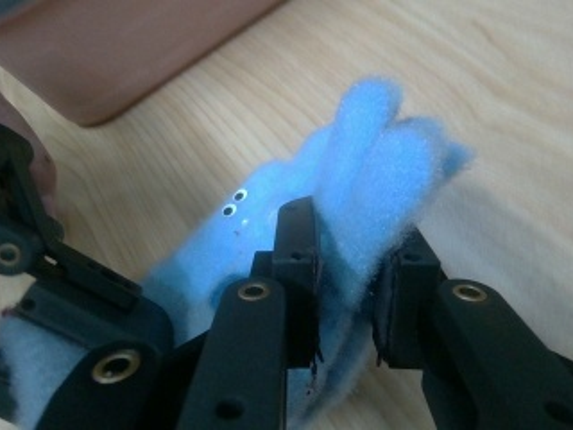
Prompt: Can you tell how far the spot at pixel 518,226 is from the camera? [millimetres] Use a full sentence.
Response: The spot at pixel 518,226 appears at a camera distance of 137 millimetres.

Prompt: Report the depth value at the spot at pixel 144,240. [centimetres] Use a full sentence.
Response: The spot at pixel 144,240 appears at a camera distance of 18.6 centimetres.

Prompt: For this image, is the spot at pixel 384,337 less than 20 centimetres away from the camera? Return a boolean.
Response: True

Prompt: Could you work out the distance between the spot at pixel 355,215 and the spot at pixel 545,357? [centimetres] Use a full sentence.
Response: The real-world distance between the spot at pixel 355,215 and the spot at pixel 545,357 is approximately 4.2 centimetres.

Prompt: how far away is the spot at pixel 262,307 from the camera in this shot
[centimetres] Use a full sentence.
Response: In this image, the depth of the spot at pixel 262,307 is roughly 6.6 centimetres.

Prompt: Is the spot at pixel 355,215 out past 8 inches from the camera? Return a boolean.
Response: False

